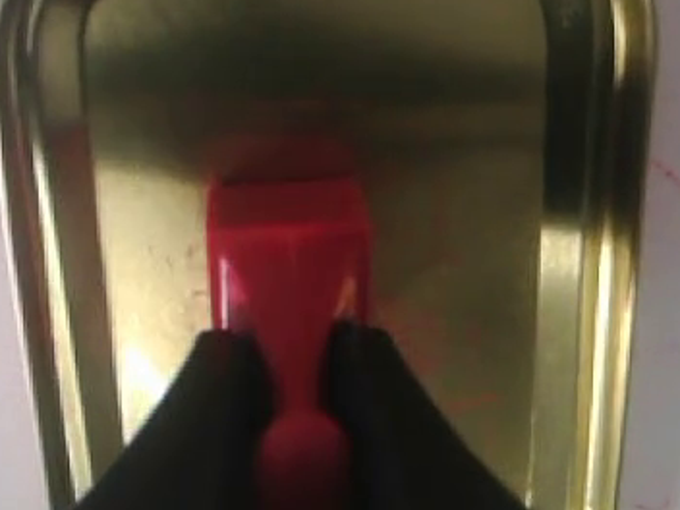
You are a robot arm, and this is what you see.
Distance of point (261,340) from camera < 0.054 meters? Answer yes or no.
No
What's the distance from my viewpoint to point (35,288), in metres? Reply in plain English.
In this image, the depth of point (35,288) is roughly 0.135 meters.
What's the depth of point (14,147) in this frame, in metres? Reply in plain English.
In camera coordinates, point (14,147) has a depth of 0.124 meters.
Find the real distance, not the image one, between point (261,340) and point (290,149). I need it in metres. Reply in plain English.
Measured point to point, point (261,340) and point (290,149) are 0.032 meters apart.
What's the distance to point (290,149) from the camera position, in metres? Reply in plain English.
The camera is separated from point (290,149) by 0.133 meters.
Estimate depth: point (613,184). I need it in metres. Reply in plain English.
Relative to the camera, point (613,184) sits at a depth of 0.140 meters.
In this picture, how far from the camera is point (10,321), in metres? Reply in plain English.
The image puts point (10,321) at a depth of 0.143 meters.
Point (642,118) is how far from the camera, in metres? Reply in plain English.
The depth at point (642,118) is 0.136 meters.
